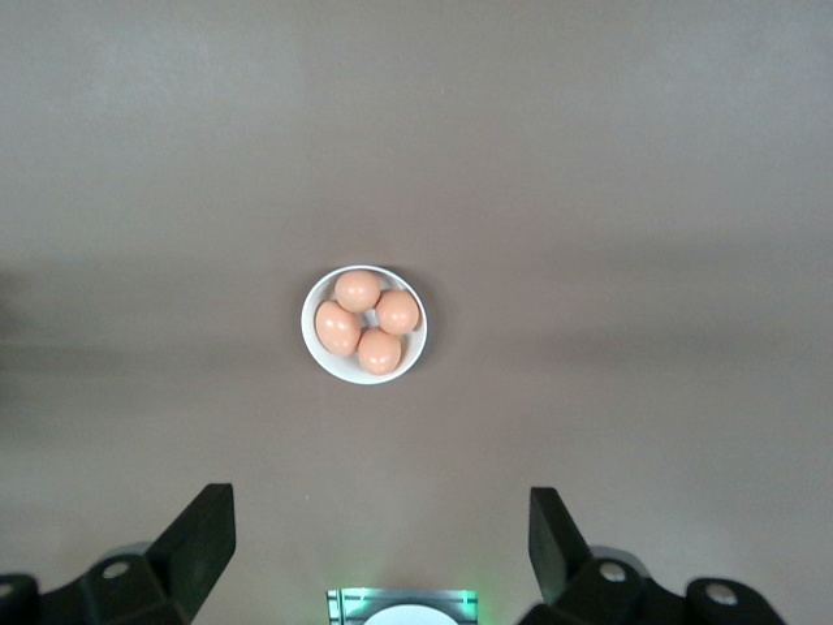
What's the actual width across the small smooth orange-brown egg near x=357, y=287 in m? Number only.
0.041
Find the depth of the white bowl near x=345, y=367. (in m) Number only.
0.503
